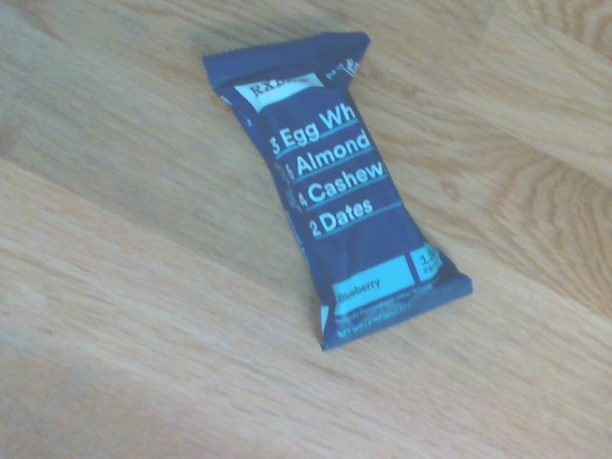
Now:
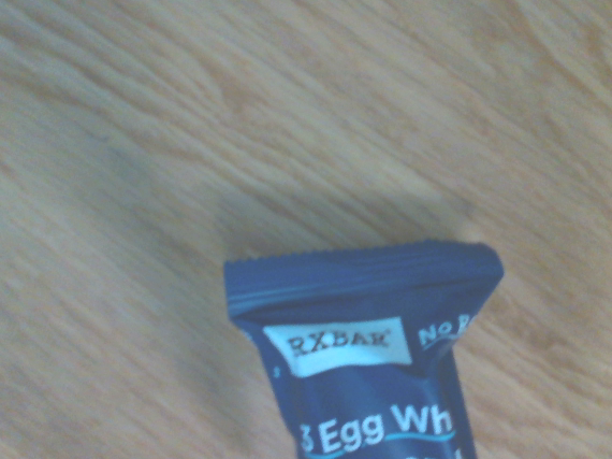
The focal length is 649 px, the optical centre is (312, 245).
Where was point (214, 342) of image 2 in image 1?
[207, 123]
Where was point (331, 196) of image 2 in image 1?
[260, 24]
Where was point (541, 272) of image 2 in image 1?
[398, 50]
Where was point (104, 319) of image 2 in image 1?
[136, 118]
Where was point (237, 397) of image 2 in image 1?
[229, 154]
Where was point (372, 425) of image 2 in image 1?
[311, 130]
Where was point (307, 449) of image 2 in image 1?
[277, 153]
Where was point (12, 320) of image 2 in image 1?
[79, 127]
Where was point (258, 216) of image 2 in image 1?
[218, 42]
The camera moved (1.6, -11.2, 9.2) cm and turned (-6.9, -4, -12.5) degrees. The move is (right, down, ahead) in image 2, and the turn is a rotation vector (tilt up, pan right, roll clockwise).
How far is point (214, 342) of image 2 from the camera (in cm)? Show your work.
Same point in image 1: (207, 123)
Lens distortion: small
Without the rotation = (207, 123) rotated by (6.9, 4, 12.5) degrees = (288, 26)
Disparity in y = 26 − 342 = -316 px
Pixels from centre = 26 − 245 = -219 px
Depth = (focal length × move down − pixels from centre × move ahead) / disparity = (649 × (-11.2) − (-219) × 9.2) / (-316) = (-7268.8 − (-2014.8)) / (-316) = -5254 / (-316) = 16.6 cm
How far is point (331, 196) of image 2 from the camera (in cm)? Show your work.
Same point in image 1: (260, 24)
Lens distortion: small
Without the rotation = (260, 24) rotated by (6.9, 4, 12.5) degrees = (364, -68)
Disparity in y = -68 − 196 = -264 px
Pixels from centre = -68 − 245 = -313 px
Depth = (focal length × move down − pixels from centre × move ahead) / disparity = (649 × (-11.2) − (-313) × 9.2) / (-264) = (-7268.8 − (-2879.6)) / (-264) = -4389.2 / (-264) = 16.6 cm
